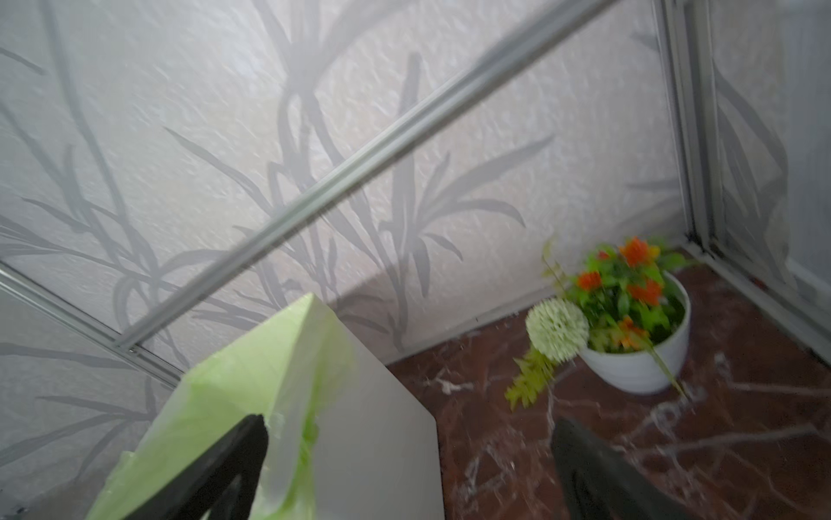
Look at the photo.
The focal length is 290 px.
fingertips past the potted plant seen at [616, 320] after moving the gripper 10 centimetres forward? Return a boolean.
false
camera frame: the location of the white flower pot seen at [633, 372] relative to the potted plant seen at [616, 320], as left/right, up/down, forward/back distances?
right by 2.2 centimetres / down by 5.5 centimetres / forward by 0.4 centimetres
